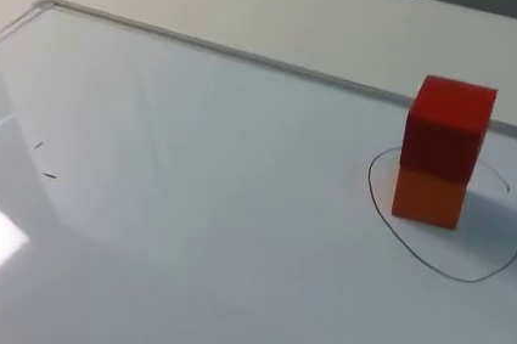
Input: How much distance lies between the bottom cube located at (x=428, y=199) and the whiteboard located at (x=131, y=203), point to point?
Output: 22.4 centimeters
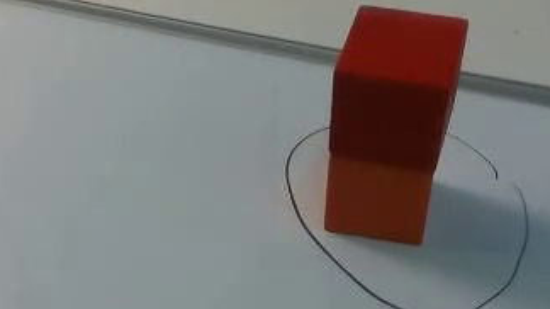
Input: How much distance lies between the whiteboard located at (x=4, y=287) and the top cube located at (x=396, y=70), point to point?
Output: 21.2 centimeters
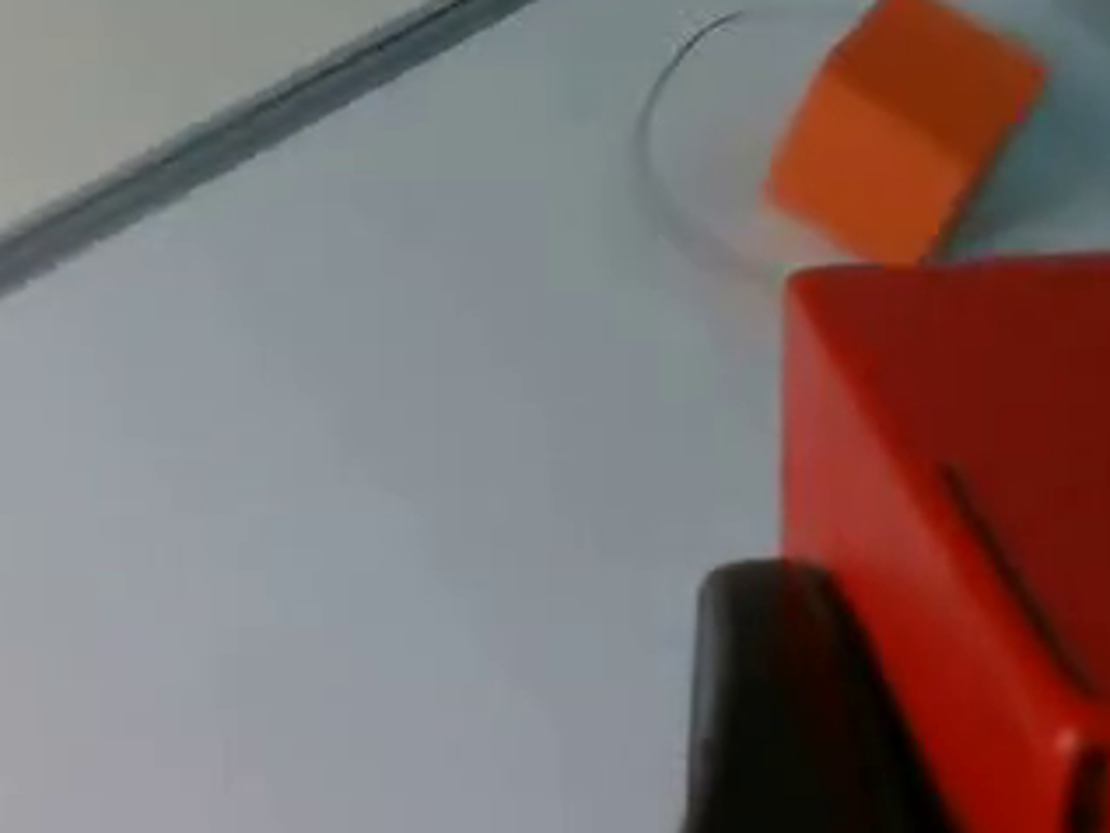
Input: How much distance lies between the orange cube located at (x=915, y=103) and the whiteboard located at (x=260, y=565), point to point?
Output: 21.4 centimeters
